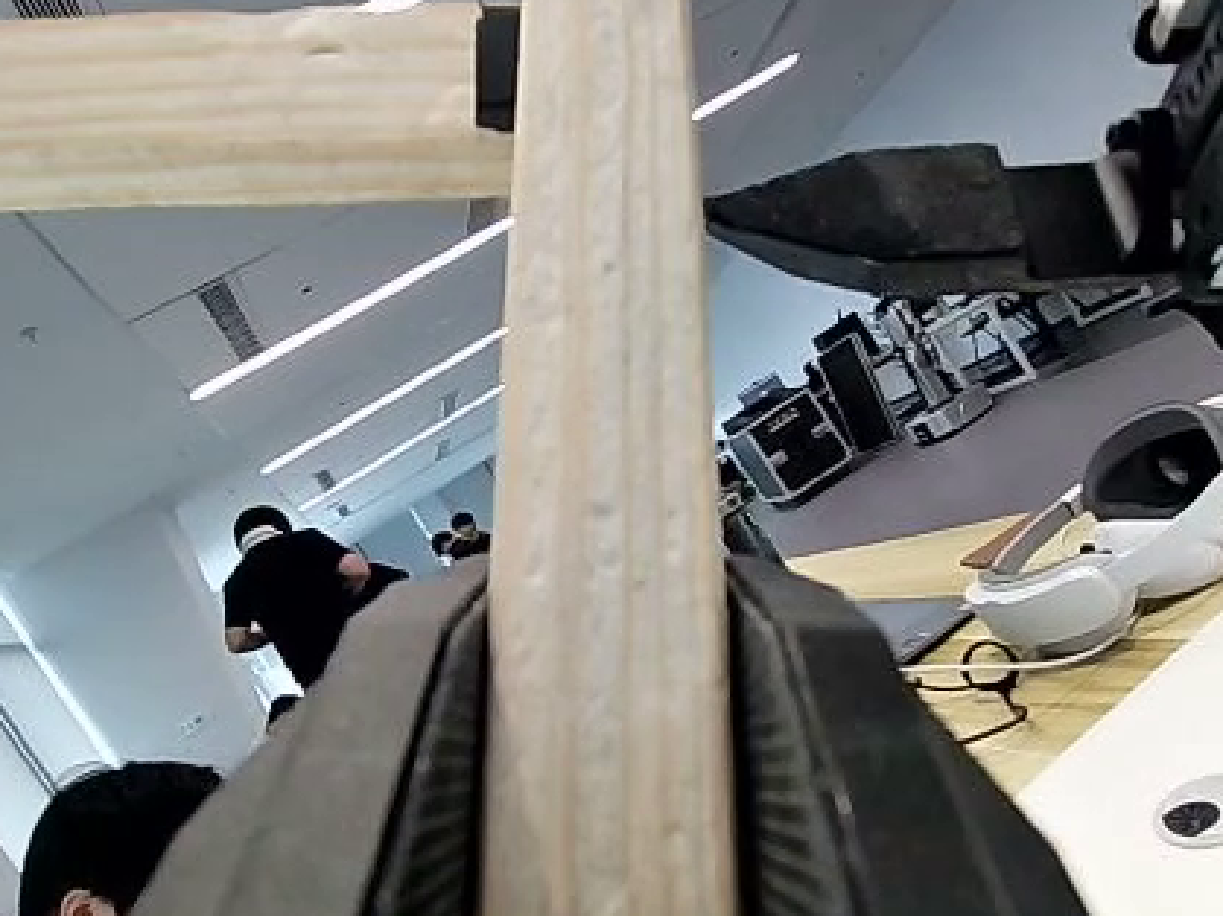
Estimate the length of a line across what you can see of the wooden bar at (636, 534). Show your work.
Physical size ≈ 2.0 cm
Edge pixels: (499, 529), (717, 537)
Apparent size = √((717 − 499)² + (537 − 529)²) = 218 px
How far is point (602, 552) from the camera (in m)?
0.078
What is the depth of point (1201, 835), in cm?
45.8
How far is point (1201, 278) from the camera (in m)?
0.151
